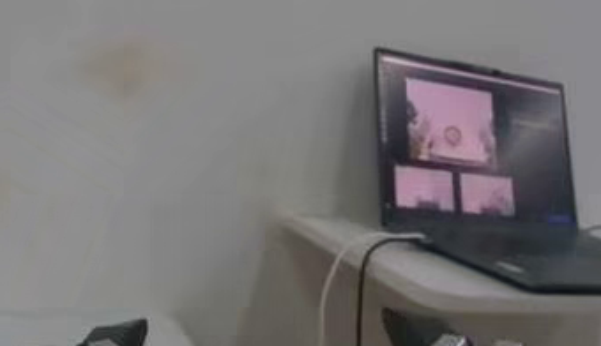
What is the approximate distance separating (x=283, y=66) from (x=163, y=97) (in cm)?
18.1

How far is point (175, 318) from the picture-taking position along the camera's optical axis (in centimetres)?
79.2

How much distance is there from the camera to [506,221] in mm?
893

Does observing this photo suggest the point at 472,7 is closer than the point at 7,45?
No

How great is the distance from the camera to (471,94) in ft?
3.07

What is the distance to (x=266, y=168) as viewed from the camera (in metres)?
0.84

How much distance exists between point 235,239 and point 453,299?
1.224 feet

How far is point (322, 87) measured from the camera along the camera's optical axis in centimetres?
86.5

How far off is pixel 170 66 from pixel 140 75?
0.04 meters

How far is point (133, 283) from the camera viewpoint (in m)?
0.76

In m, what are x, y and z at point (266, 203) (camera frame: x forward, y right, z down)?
(0.841, -0.052, 0.045)

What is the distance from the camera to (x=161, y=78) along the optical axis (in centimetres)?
76.0

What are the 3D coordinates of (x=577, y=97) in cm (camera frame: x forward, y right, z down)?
(108.4, 48.4, -13.2)

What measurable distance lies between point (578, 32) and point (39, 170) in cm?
92.3

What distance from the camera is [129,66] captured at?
73.9 cm

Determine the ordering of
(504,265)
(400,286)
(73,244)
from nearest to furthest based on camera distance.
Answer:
(400,286) → (504,265) → (73,244)

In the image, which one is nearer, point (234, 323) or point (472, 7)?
point (234, 323)

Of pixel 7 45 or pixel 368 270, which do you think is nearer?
pixel 368 270

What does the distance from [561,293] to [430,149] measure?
1.084ft

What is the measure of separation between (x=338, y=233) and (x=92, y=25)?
0.41 meters

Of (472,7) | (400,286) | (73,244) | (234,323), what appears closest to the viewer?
(400,286)

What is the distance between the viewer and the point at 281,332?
0.87 metres

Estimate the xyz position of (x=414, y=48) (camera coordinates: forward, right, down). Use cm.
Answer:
(92.9, 17.3, -19.2)
